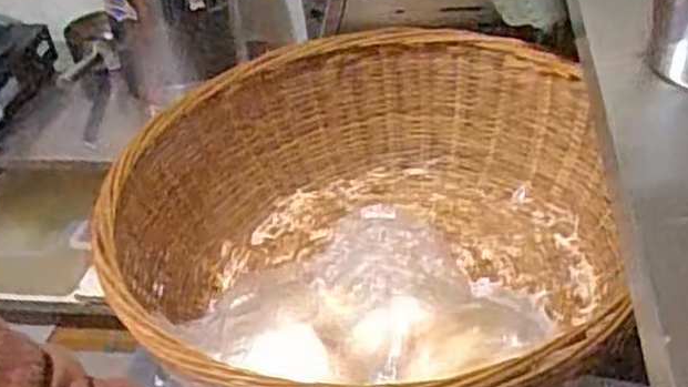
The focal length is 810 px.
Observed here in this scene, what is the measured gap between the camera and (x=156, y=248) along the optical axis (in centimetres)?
97.1

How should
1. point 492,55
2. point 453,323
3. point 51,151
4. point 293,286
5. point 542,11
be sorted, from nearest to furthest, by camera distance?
point 453,323
point 293,286
point 542,11
point 492,55
point 51,151

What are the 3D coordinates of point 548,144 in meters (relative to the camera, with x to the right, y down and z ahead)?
(0.261, -0.062, 1.019)

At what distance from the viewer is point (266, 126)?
3.578ft

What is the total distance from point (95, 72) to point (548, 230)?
129.6 centimetres

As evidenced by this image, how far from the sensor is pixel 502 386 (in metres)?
0.611

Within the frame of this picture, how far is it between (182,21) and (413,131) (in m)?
0.777

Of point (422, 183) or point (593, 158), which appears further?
point (422, 183)

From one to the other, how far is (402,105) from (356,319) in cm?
44.5

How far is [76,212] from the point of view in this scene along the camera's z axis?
6.153ft

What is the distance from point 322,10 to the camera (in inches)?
45.56

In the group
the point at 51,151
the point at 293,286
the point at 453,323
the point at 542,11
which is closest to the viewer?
the point at 453,323

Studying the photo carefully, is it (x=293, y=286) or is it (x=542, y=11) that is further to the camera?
(x=542, y=11)

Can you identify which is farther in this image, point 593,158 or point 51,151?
point 51,151

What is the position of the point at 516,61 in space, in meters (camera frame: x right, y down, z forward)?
(0.221, -0.168, 1.023)

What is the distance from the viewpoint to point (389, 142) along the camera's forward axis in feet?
3.671

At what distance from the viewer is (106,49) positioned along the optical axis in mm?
1848

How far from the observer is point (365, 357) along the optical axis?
2.315ft

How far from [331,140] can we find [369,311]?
406mm

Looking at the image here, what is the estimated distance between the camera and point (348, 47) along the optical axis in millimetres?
1084

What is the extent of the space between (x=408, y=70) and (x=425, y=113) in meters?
0.064

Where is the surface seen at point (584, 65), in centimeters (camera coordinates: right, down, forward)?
(28.7, -15.2, 95.0)

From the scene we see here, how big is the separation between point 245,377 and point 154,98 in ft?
4.320
